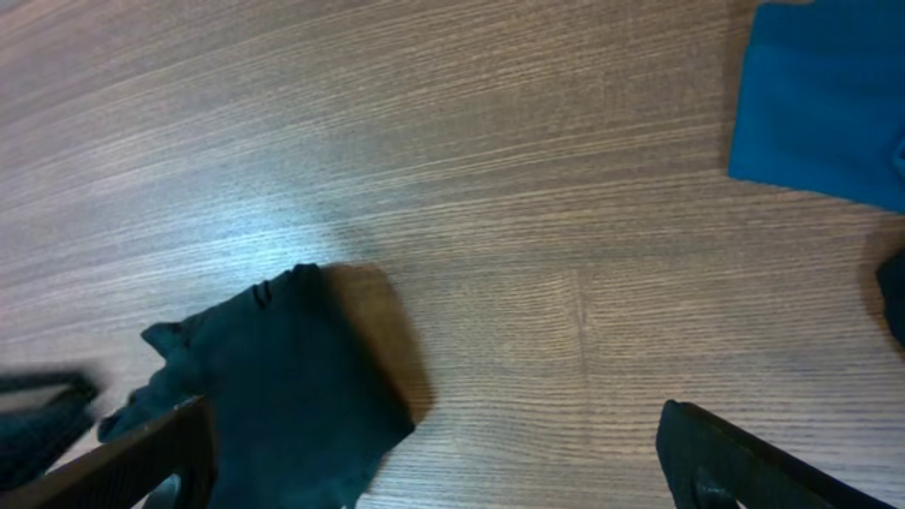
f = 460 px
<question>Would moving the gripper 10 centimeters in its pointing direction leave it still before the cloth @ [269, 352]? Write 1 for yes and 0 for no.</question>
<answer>1</answer>
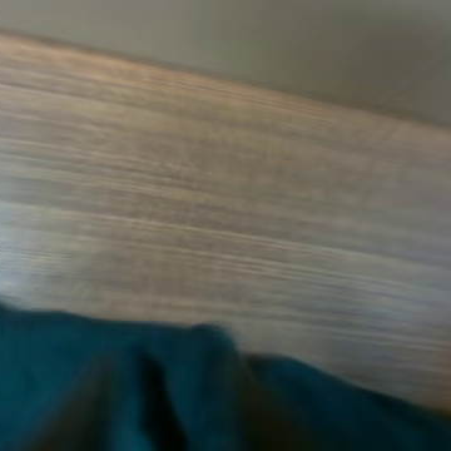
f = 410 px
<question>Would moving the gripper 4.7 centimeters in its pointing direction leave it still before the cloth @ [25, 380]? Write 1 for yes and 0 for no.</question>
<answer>1</answer>
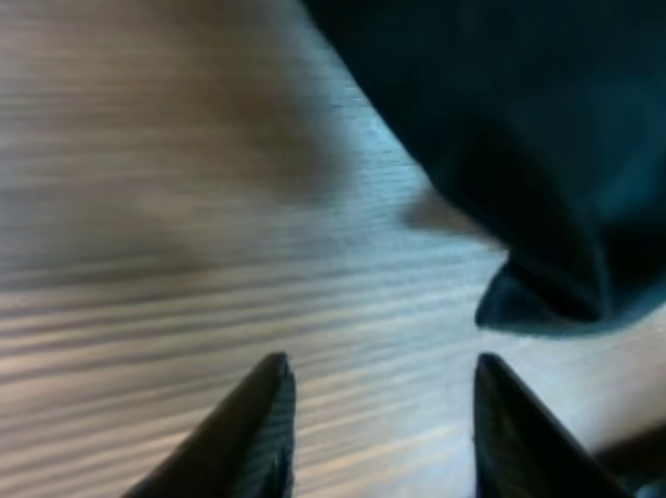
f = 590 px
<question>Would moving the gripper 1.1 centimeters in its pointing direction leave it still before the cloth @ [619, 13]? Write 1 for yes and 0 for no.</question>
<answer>1</answer>
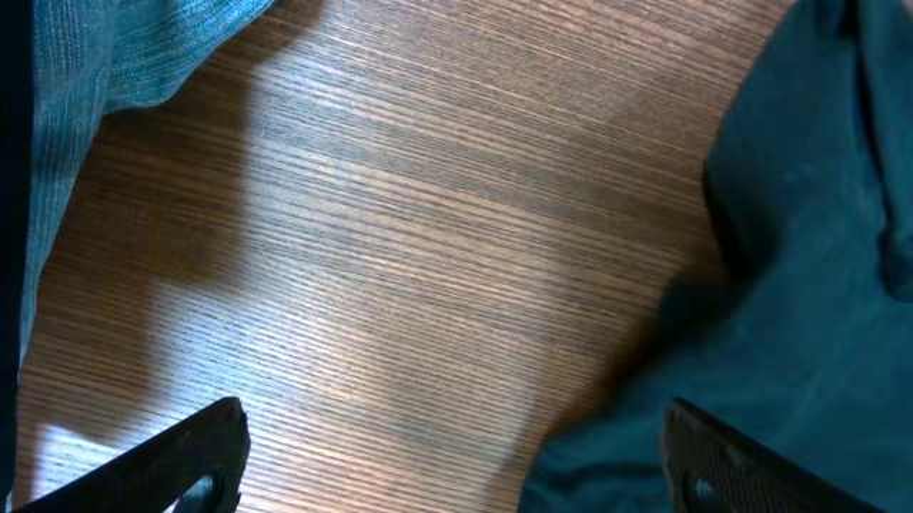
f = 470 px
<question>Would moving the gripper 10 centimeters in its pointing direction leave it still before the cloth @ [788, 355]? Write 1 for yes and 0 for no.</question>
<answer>0</answer>
